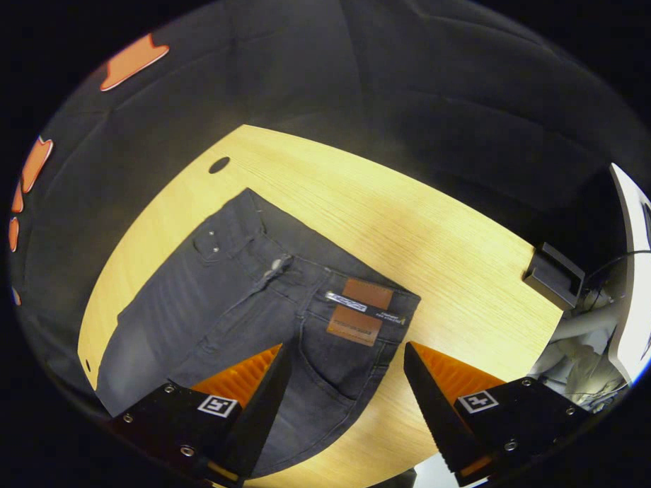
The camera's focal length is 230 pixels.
Point to the table, then give the depth in inches. Answer in JSON. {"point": [423, 233], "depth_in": 9.7}
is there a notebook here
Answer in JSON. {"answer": false}
I'd like the distance from the camera to pixel x=479, y=126. Give it in inches. Answer in JSON. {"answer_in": 16.9}
What's the camera depth reading for pixel x=269, y=237? Give it in inches. Answer in JSON. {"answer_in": 10.9}
